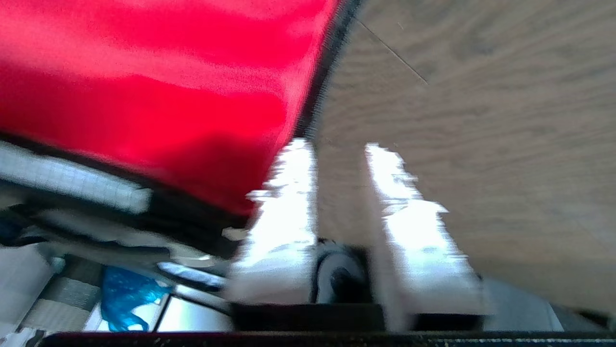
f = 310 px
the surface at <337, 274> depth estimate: 21.4 inches.
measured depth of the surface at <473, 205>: 14.4 inches.
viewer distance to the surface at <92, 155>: 6.5 inches.
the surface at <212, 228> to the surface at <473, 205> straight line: 12.5 inches.
